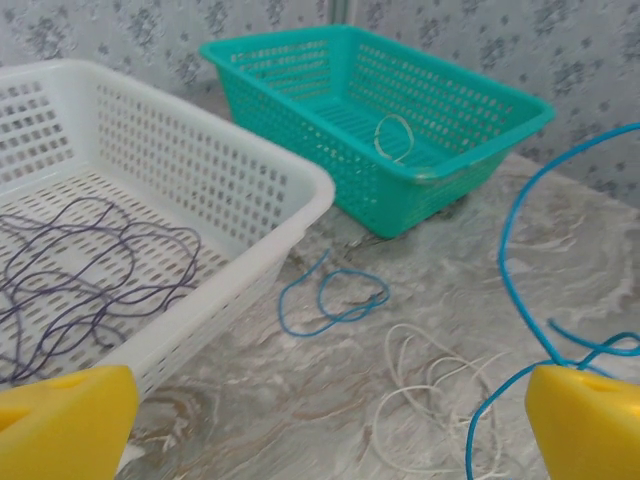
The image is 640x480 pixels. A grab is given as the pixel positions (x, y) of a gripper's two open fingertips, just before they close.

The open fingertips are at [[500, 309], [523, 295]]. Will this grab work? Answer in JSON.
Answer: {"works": true}

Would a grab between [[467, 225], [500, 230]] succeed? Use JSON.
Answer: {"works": false, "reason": "finger_hits_object"}

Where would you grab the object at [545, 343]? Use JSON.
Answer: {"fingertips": [[489, 279], [516, 282]]}

